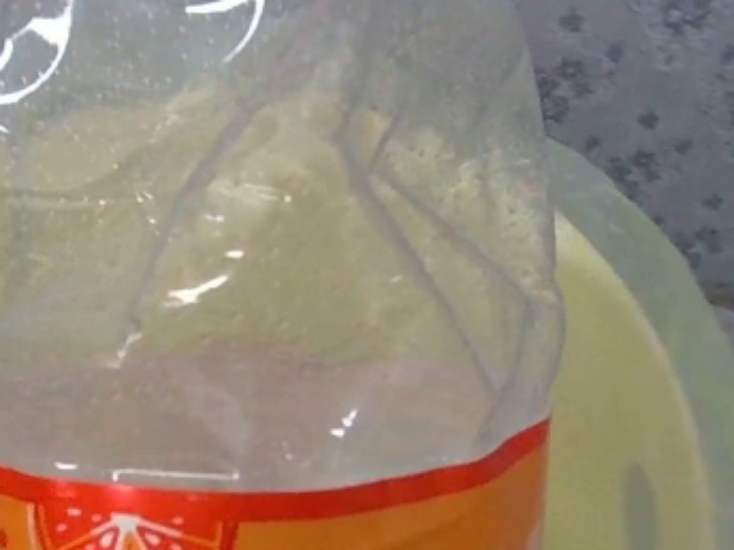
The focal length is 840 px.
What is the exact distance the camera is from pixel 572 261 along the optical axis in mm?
246

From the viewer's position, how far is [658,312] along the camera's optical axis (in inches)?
9.07

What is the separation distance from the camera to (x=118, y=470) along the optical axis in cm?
5.5

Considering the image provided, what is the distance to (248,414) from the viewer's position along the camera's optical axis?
61mm

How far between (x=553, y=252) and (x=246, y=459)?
20.0cm

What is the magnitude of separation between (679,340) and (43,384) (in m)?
0.19

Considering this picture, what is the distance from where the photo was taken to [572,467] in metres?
0.27

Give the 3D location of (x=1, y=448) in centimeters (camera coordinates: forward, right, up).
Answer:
(5.7, -2.7, -1.3)

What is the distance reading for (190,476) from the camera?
55 mm

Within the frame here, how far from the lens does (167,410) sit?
0.06 metres

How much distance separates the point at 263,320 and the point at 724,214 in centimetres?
55.5

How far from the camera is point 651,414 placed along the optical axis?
0.23 metres

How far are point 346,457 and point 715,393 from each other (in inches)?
6.87

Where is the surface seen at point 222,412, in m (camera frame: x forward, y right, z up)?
(0.061, -0.011, -0.010)

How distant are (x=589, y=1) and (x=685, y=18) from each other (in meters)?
0.05

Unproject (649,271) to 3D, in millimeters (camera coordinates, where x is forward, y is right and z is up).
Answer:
(236, 76, 0)

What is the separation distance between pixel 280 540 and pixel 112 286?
2.9 centimetres

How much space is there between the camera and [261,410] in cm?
6.2
